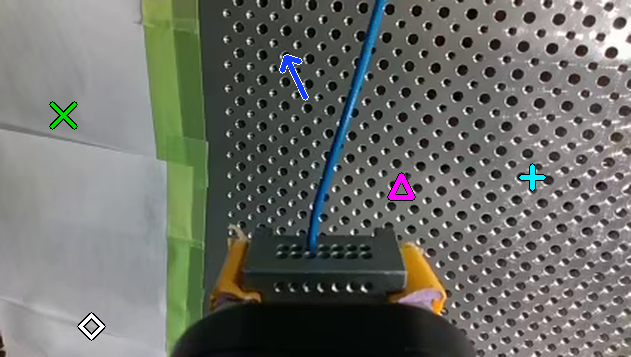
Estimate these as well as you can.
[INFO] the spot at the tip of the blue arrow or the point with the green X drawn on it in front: The spot at the tip of the blue arrow.
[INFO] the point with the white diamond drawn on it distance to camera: 546 millimetres.
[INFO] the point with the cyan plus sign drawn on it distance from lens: 364 millimetres.
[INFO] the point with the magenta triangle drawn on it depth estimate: 389 millimetres.
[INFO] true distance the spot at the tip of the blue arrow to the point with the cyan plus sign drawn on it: 223 millimetres.
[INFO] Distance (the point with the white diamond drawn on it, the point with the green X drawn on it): 263 millimetres.
